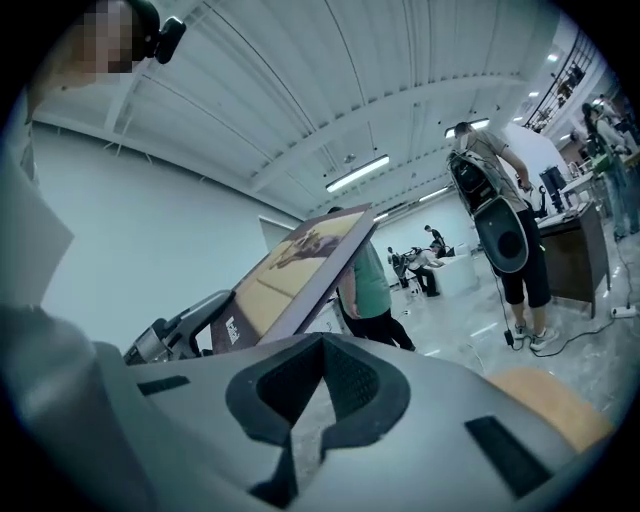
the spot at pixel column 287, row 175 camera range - 2.33 m
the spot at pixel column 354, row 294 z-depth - 1.08 m
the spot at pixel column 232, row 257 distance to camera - 1.62 m
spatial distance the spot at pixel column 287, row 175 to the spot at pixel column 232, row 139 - 1.08 m
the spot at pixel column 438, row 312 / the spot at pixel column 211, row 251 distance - 3.15 m
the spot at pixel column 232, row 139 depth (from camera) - 1.36 m
